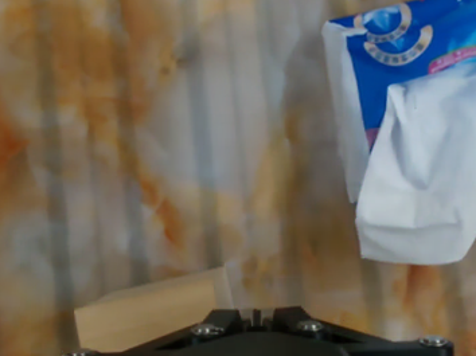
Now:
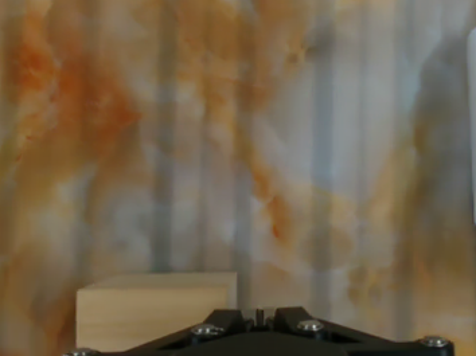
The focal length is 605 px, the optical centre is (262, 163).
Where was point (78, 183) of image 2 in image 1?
out of view
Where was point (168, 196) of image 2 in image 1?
[63, 216]
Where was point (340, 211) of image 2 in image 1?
[226, 208]
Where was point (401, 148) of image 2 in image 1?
[275, 141]
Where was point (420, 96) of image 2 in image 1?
[287, 90]
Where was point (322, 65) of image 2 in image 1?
[193, 73]
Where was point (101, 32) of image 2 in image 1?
out of view
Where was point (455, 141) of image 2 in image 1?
[324, 128]
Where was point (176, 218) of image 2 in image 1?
[73, 235]
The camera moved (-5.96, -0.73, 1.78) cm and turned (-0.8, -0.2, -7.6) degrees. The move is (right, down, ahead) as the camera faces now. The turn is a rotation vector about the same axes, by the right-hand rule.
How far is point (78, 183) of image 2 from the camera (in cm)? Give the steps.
Match in image 1: out of view, so can't triangulate
Depth by eye ≈ 30.8 cm
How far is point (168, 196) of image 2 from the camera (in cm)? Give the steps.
Match in image 1: (63, 216)
Lens distortion: small
Corrected for the turn = (63, 216) rotated by (0.8, 0.2, 7.6) degrees = (61, 181)
Shift in x = 61 - 168 = -107 px
Pixels from centre = 61 - 262 = -201 px
Depth = (focal length × move right - pixels from centre × move ahead) / shift = (605 × (-5.96) - (-201) × 1.78) / (-107) = (-3605.8 - (-357.78)) / (-107) = -3248.02 / (-107) = 30.4 cm
